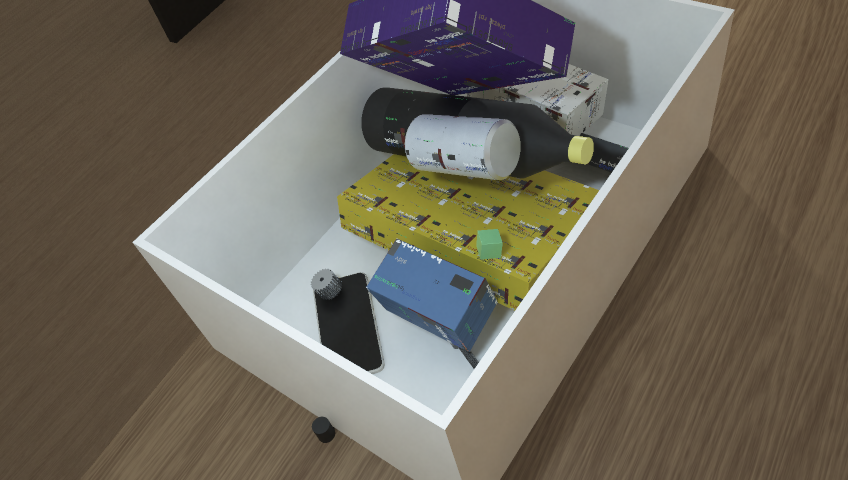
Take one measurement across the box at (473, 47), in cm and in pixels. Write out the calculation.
True size ≈ 25.5 cm
Edges: (341, 47), (570, 47)
Size in pixels = 570 - 341 = 229 px
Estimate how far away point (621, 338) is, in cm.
82.7
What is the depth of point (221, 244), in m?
0.841
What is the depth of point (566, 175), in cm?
99.6
